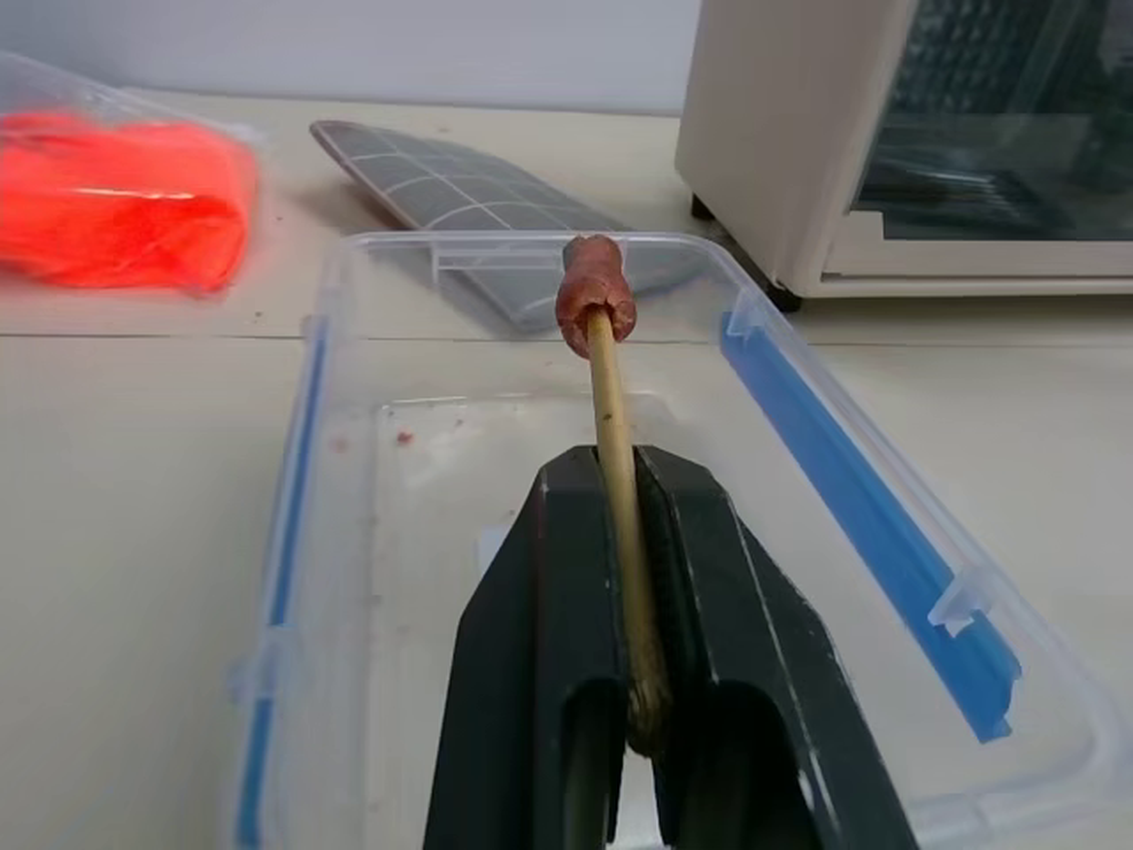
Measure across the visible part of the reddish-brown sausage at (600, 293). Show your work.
True size ~ 1.5 cm
Edge pixels: (556, 304), (630, 286)
Size in pixels = sqrt((630 - 556)**2 + (304 - 286)**2) = 76 px
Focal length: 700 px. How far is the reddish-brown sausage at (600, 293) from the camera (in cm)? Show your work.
Distance = focal length * true size / size in pixels = 700 * 1.5 / 76 = 13.8 cm
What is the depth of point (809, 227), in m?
0.294
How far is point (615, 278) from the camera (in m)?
0.136
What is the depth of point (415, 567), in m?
0.209
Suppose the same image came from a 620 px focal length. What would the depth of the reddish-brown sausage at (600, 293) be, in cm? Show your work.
Distance = focal length * true size / size in pixels = 620 * 1.5 / 76 = 12.2 cm
